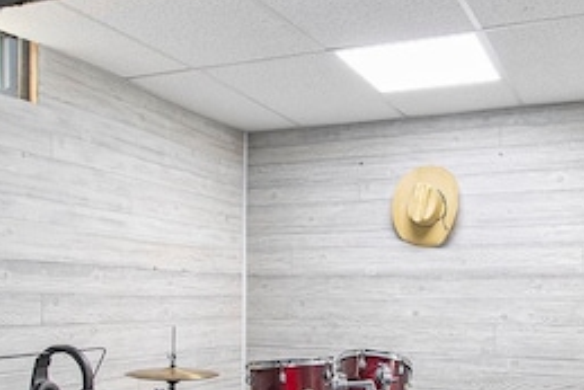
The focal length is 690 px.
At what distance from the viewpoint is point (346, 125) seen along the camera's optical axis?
4.40 meters

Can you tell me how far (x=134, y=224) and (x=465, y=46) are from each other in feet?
6.09

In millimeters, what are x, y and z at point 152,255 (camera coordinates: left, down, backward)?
(737, 341, -3748)

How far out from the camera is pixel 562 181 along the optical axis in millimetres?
3787

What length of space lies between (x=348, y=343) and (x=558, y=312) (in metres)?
1.28

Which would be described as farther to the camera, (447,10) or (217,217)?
(217,217)

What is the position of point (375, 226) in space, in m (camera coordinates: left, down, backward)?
(-0.53, 0.21, -4.25)

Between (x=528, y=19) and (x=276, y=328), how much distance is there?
2523 mm

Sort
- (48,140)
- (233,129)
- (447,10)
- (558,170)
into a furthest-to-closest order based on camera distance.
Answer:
(233,129) → (558,170) → (48,140) → (447,10)

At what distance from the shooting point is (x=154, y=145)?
151 inches

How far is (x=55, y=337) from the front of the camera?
10.1ft

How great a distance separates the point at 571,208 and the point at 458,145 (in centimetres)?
75

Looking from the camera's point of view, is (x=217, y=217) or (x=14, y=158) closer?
(x=14, y=158)

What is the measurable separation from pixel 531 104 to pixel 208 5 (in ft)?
6.73

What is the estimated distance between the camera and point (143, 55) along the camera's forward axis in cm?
326

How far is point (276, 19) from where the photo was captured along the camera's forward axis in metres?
2.81

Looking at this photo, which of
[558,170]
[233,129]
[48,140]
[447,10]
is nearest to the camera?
[447,10]

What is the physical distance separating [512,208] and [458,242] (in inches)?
14.4

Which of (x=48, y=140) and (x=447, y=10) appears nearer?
(x=447, y=10)

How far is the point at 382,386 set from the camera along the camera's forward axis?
3.18 meters

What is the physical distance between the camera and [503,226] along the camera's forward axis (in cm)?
390

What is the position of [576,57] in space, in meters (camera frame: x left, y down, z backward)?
(-1.28, -0.61, -3.11)

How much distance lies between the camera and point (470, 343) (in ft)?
12.8
